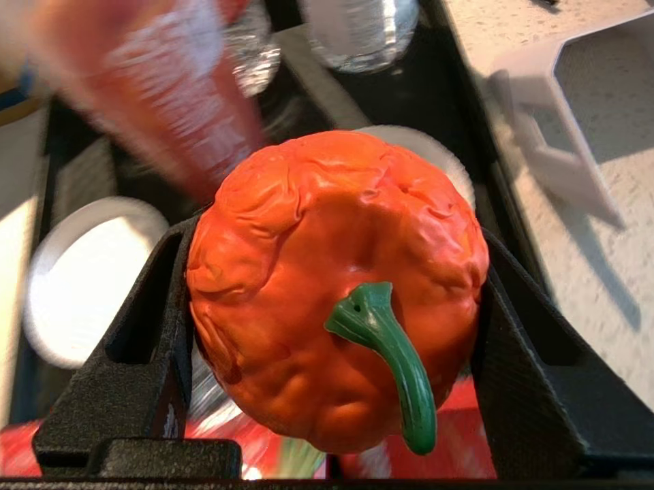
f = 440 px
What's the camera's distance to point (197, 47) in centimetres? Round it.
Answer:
It's about 17 centimetres away.
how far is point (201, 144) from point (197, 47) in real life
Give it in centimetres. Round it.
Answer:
That's roughly 5 centimetres.
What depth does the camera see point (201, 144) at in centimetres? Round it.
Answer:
The camera is 21 centimetres from point (201, 144).
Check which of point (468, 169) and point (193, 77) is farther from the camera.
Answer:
Point (468, 169), by depth.
